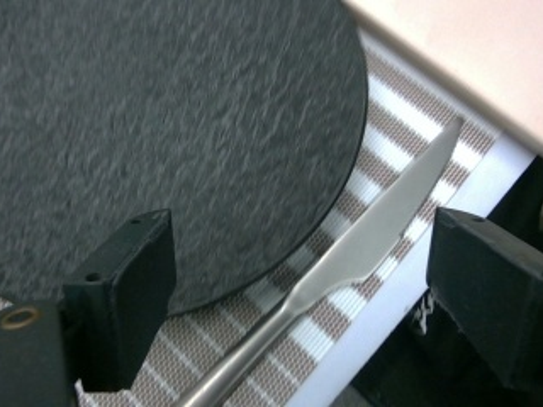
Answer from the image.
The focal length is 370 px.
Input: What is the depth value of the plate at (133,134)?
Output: 17 cm
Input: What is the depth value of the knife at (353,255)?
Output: 17 cm
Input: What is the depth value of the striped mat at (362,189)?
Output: 18 cm
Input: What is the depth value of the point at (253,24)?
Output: 18 cm
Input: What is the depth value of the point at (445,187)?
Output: 17 cm
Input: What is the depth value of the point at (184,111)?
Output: 18 cm
